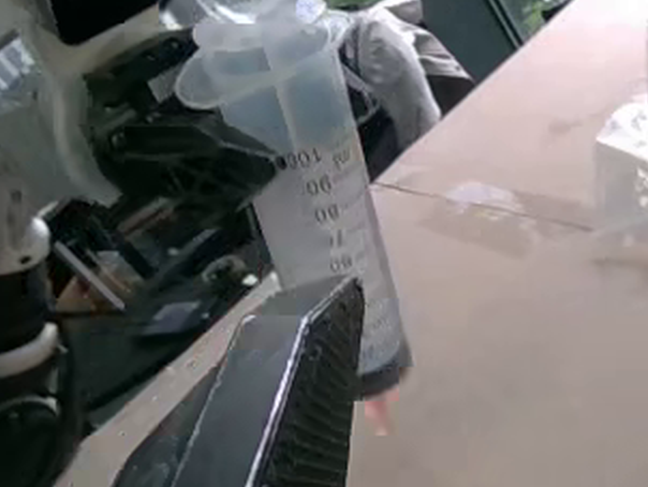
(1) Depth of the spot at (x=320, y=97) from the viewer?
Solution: 27.4 cm
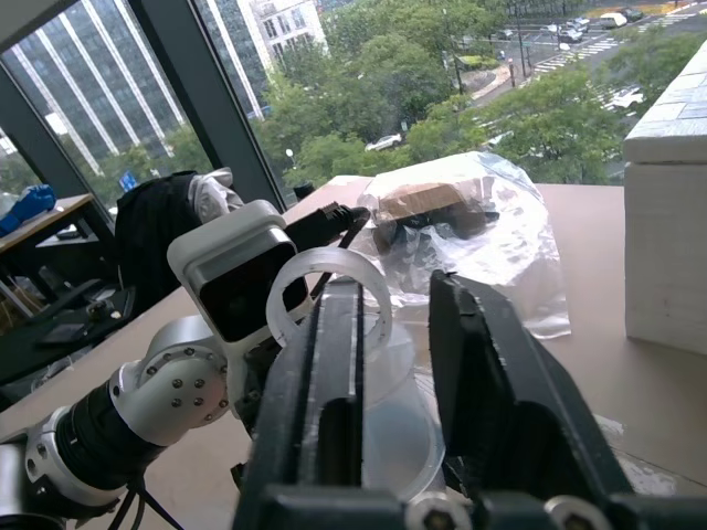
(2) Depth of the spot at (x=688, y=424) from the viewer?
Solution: 29.1 cm
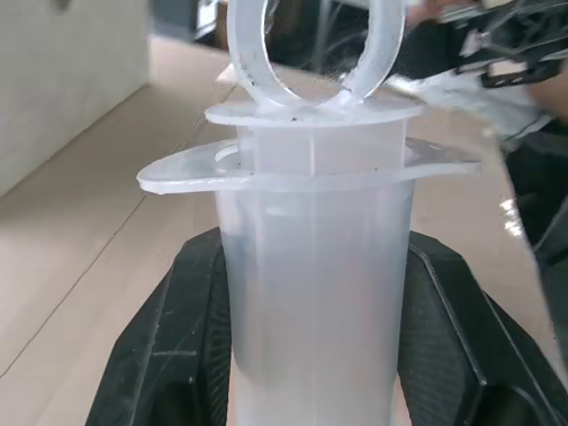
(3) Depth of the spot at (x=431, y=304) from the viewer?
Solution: 7.2 cm
